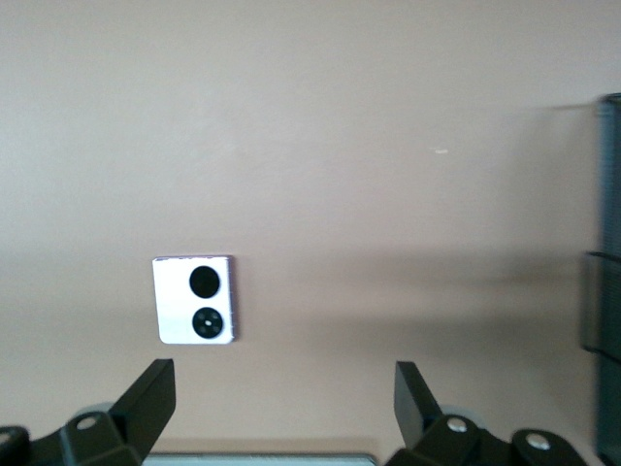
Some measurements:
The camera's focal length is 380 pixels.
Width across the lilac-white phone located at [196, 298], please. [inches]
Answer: About 3.1 inches
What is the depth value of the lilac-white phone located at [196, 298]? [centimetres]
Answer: About 36.5 centimetres
